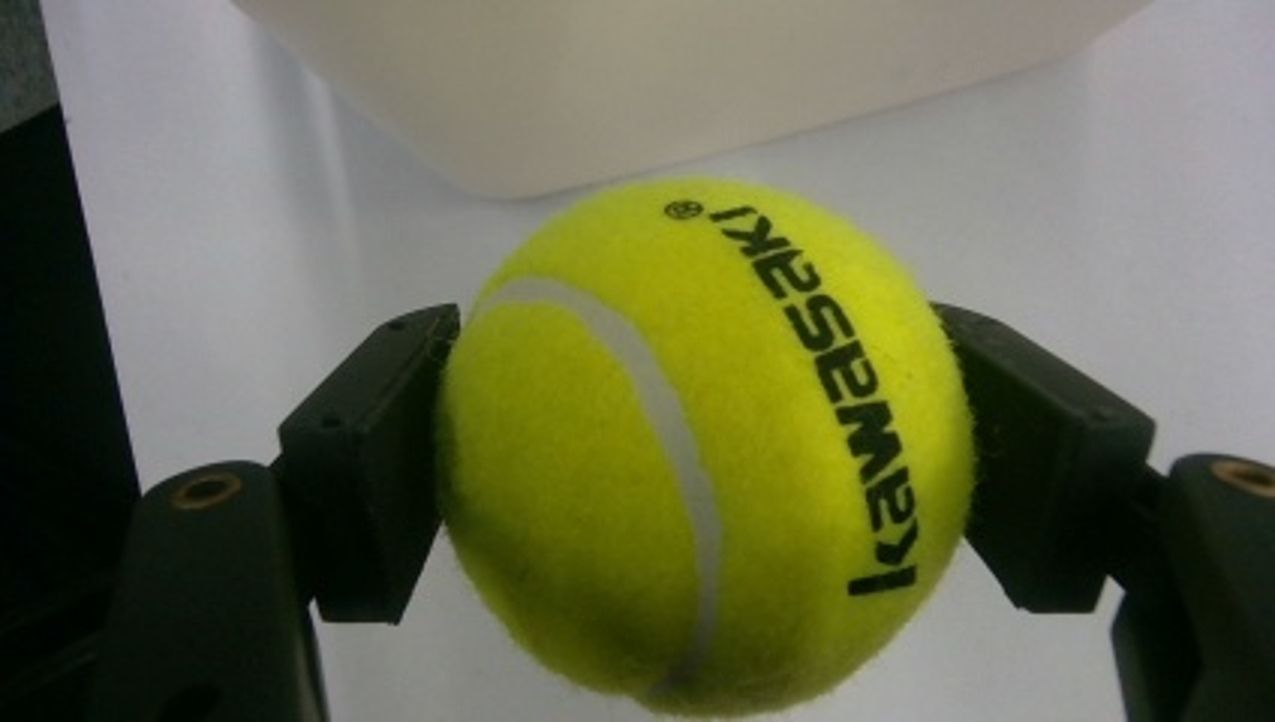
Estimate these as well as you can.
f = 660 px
* **the tennis ball seen at (705, 434) width across (inches):** 2.4
* **distance from camera to the tennis ball seen at (705, 434) (inches):** 2.5
